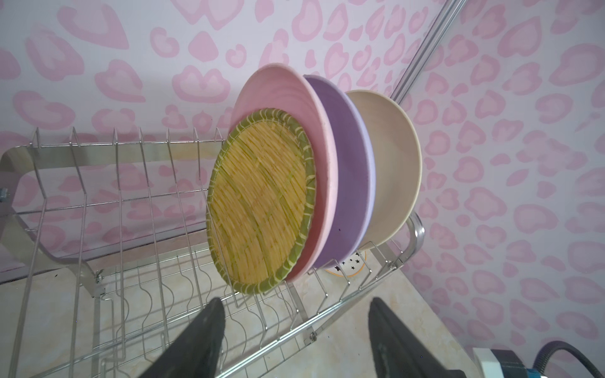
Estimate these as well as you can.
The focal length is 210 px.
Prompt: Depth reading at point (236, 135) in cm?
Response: roughly 24.9 cm

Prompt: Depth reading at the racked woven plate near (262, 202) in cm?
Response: roughly 21.0 cm

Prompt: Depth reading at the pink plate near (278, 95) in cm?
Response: roughly 18.9 cm

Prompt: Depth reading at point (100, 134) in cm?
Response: roughly 36.4 cm

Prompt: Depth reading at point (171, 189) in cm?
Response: roughly 51.2 cm

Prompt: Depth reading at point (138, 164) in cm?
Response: roughly 43.2 cm

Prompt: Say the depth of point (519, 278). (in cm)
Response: roughly 54.8 cm

